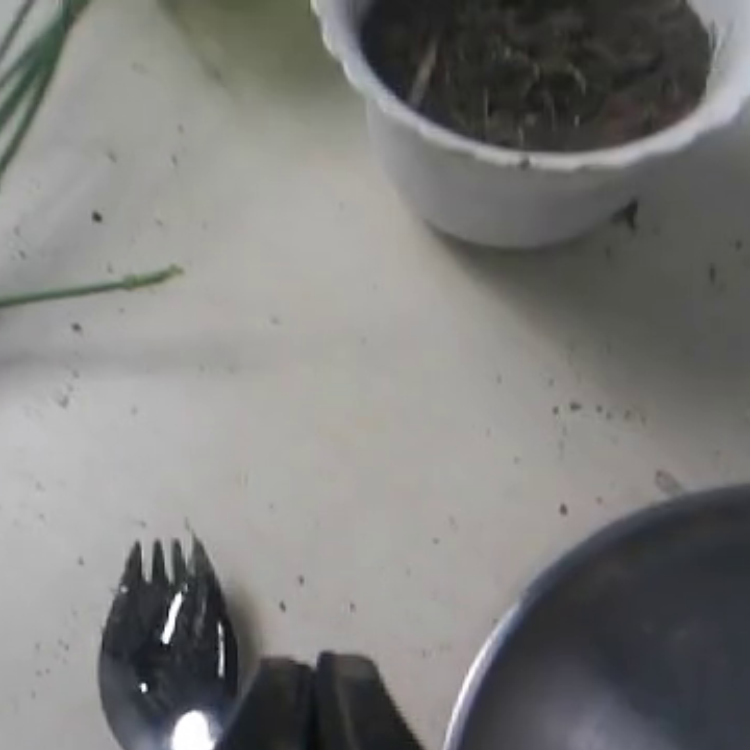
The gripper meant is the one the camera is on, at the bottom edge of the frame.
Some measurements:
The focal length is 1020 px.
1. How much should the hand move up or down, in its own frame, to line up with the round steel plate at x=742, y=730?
Down by 93 mm
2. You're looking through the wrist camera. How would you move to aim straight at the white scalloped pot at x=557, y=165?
Right by 60 mm and up by 51 mm
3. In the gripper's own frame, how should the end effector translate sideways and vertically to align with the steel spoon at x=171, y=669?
Left by 38 mm and down by 80 mm
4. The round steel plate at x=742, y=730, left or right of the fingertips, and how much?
Right by 114 mm
